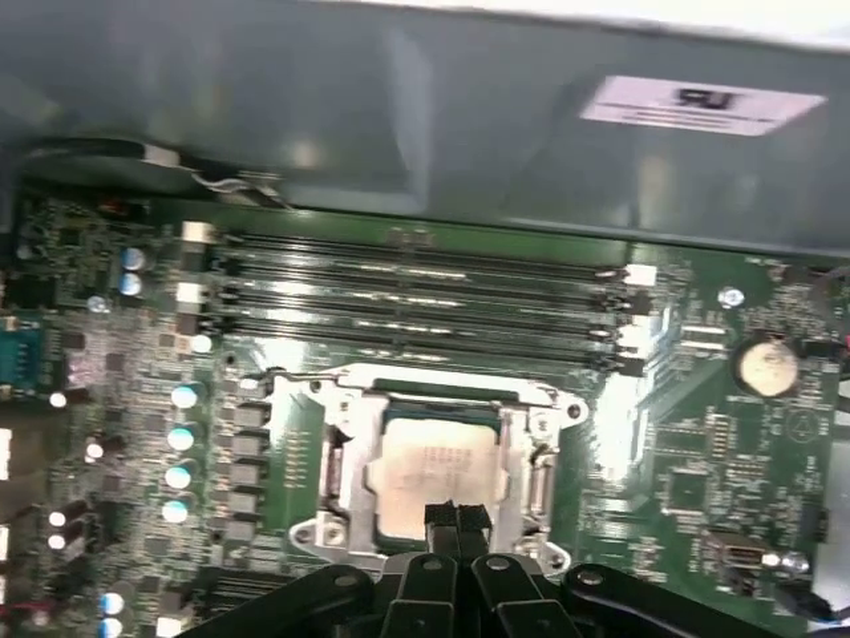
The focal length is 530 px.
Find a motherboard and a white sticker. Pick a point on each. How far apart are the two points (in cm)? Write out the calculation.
Motherboard: pixel (246, 391), depth ≈ 19.0 cm
White sticker: pixel (627, 100), depth ≈ 8.0 cm
Offset in the image plane ≈ 11.2 cm
Depth offset = 19.0 − 8.0 = 11.0 cm
Straight-line distance = √(offset in the image plane² + depth offset²) = √(11.2² + 11.0²) = 15.7 cm
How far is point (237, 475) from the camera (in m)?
0.19
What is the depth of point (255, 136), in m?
0.13
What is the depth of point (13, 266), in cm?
18.5
